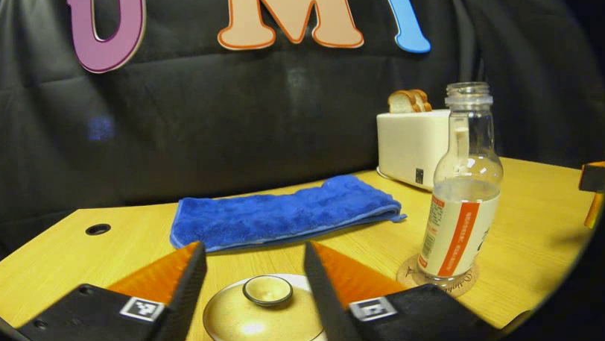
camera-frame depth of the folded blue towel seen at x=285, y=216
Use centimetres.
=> 31.5 centimetres.
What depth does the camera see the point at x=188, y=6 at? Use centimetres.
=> 32.5 centimetres.
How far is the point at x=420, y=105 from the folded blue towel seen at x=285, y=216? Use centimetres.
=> 36.0 centimetres.
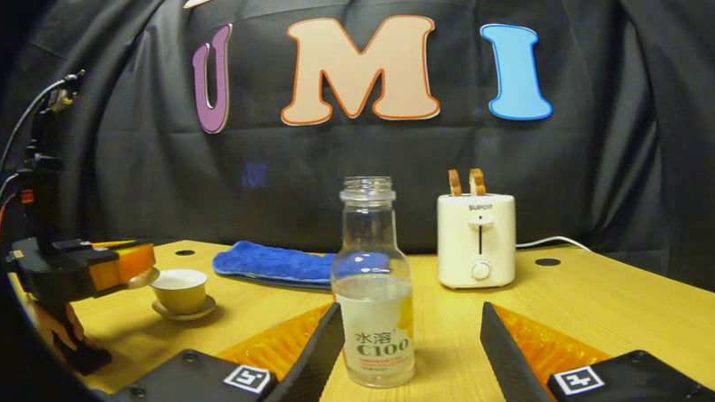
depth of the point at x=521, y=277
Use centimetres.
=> 43.0 centimetres.
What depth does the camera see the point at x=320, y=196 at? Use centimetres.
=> 66.9 centimetres.
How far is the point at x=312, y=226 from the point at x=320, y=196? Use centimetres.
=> 9.0 centimetres.
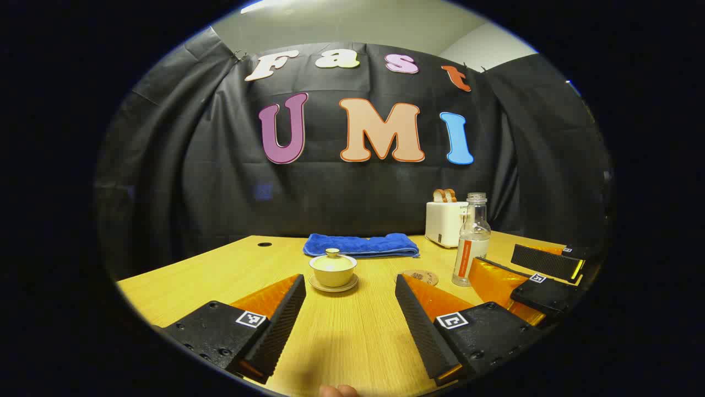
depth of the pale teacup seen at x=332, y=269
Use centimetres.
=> 26.3 centimetres.
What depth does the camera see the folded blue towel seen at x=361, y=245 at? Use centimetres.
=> 47.6 centimetres.
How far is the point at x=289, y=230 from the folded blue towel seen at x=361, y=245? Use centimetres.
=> 34.7 centimetres.
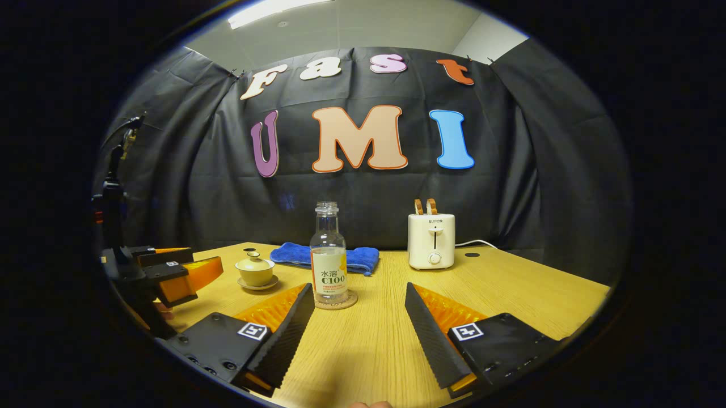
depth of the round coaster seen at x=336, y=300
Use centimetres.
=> 28.5 centimetres.
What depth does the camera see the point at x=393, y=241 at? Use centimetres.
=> 68.6 centimetres.
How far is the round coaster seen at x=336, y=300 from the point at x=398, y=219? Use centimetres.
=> 44.9 centimetres.
